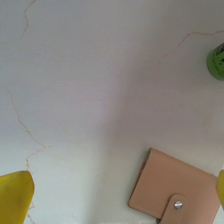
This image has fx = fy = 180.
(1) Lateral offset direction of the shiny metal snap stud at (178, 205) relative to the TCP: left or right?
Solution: Right.
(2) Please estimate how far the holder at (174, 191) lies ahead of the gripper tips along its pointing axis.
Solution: Approx. 8.3 cm.
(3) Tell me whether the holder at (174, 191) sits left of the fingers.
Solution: No.
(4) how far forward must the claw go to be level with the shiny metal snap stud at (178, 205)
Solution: Approx. 7.3 cm.
